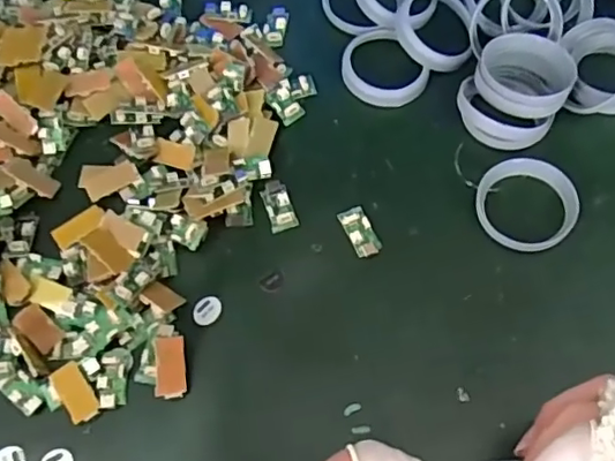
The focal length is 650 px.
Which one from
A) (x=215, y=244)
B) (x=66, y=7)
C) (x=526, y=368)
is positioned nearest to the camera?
(x=526, y=368)

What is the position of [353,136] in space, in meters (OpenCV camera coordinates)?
(0.030, -0.061, 0.423)

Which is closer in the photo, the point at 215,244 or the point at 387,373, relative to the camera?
the point at 387,373

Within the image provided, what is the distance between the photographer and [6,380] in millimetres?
364

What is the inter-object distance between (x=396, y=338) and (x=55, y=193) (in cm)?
23.3

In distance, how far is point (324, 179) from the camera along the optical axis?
40.7 centimetres

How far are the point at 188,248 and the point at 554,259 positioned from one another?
8.44 inches

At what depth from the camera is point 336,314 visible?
365mm

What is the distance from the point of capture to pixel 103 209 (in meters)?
0.411

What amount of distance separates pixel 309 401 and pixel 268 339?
4.1 centimetres

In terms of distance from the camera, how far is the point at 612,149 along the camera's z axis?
40.6 centimetres

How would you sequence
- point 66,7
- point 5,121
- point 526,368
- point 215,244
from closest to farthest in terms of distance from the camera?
point 526,368
point 215,244
point 5,121
point 66,7

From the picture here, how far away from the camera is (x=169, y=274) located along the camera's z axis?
386 mm

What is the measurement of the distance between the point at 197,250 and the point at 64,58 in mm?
172

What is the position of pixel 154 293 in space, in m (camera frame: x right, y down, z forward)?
(-0.087, 0.036, 0.380)

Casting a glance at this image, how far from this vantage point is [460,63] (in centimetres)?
43.1

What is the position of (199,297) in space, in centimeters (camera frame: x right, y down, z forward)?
(-6.1, 3.8, 37.6)

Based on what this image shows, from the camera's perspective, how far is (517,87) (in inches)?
16.70

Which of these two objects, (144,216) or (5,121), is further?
(5,121)

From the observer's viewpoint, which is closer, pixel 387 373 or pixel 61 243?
pixel 387 373

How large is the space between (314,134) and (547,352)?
0.196 meters

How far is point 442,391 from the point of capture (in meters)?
0.342

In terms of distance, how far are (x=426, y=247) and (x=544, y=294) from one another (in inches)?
2.85
